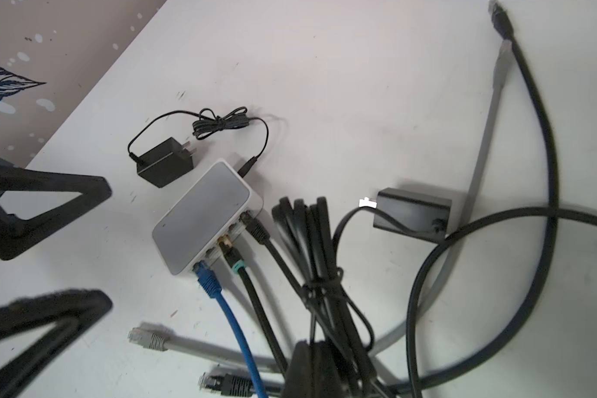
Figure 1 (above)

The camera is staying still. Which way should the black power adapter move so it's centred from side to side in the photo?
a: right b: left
a
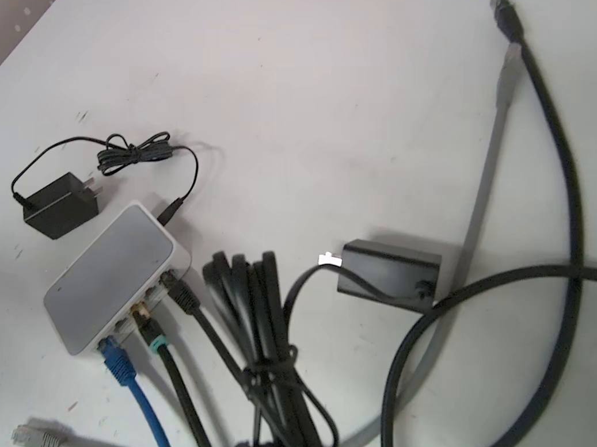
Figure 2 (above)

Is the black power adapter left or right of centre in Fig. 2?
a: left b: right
a
